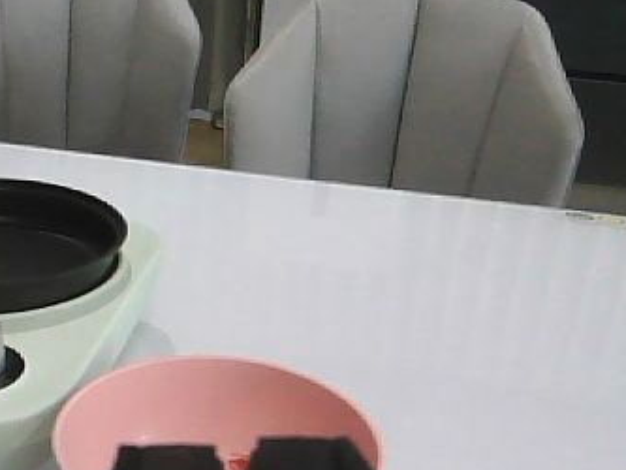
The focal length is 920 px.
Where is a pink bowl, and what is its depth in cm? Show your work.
Location: (217, 401)
Edges: (53, 450), (358, 409)
Apparent size = sqrt((358 - 53)^2 + (450 - 409)^2) = 308 px
Actual size ≈ 13.1 cm
Distance = focal length * actual size / apparent size = 920 * 13.1 / 308 = 39.1 cm
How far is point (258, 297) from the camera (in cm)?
63.6
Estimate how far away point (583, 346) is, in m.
0.605
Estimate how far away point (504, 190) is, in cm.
122.9
